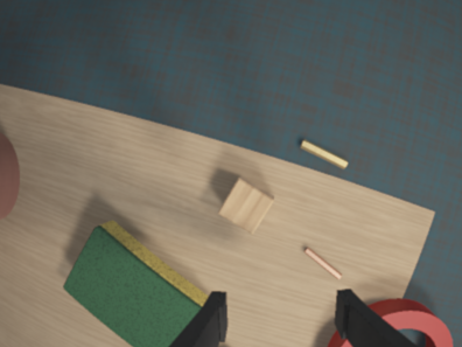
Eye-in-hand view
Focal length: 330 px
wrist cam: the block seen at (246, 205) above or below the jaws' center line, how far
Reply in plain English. In the tool frame, the block seen at (246, 205)'s up/down displacement from the approach line is 3.7 cm up.
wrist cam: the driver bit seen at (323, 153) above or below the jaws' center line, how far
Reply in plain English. In the tool frame, the driver bit seen at (323, 153)'s up/down displacement from the approach line is 6.9 cm up.
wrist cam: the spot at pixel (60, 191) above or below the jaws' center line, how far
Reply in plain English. In the tool frame, the spot at pixel (60, 191)'s up/down displacement from the approach line is 4.4 cm up.
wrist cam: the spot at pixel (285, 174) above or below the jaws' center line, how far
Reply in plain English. In the tool frame, the spot at pixel (285, 174)'s up/down displacement from the approach line is 5.5 cm up.
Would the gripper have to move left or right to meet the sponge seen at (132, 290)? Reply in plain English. With respect to the fingers, the sponge seen at (132, 290) is located on the left.
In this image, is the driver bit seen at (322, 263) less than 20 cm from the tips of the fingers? Yes
